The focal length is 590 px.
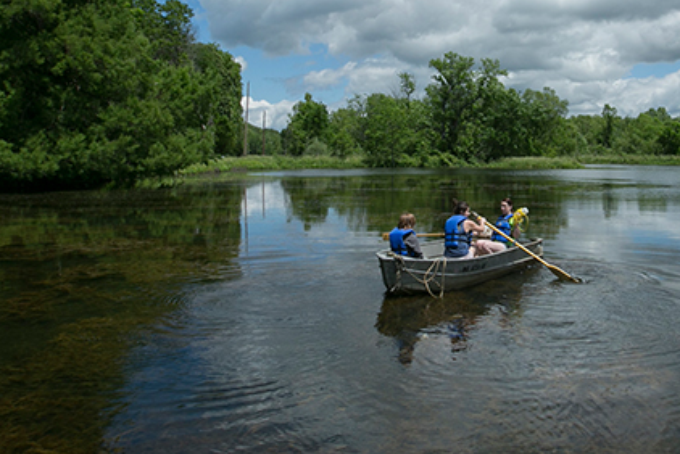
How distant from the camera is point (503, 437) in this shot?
569 cm

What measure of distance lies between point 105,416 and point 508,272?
8.91 m

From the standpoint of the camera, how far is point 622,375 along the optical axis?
7.05 m

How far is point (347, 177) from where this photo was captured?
58.0 metres

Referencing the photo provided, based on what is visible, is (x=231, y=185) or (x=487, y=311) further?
(x=231, y=185)

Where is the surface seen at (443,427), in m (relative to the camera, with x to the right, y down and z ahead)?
(1.02, 1.94, 5.90)

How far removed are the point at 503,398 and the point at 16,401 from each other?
5.18 meters

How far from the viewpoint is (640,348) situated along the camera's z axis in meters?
7.97

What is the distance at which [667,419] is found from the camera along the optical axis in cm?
601

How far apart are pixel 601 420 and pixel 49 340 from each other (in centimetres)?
708

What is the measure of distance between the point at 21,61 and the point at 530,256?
91.1 feet

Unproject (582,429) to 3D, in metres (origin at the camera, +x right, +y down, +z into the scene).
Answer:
(2.35, 1.95, 5.83)

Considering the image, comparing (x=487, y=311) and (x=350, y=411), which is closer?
(x=350, y=411)

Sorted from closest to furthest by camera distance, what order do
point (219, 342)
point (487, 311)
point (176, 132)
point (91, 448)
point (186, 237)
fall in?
point (91, 448) → point (219, 342) → point (487, 311) → point (186, 237) → point (176, 132)

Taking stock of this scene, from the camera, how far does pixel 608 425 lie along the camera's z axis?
19.3 ft

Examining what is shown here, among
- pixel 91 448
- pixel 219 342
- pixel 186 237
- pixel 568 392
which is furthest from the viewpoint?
pixel 186 237

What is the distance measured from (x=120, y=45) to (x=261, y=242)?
2053 cm

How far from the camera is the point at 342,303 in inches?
415

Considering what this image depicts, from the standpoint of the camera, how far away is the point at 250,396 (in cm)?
666

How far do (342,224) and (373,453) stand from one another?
51.6 ft

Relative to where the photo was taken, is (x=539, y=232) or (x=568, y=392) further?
(x=539, y=232)

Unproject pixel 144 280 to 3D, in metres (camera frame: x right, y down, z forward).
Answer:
(-3.92, 1.06, 12.10)

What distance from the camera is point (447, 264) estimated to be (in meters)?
10.9
